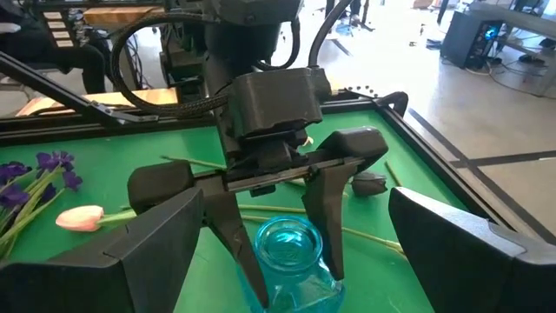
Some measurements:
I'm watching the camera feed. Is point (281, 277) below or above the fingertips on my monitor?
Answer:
Below
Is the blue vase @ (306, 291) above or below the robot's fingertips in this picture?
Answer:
Below
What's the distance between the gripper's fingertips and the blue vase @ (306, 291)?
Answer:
Approximately 11cm
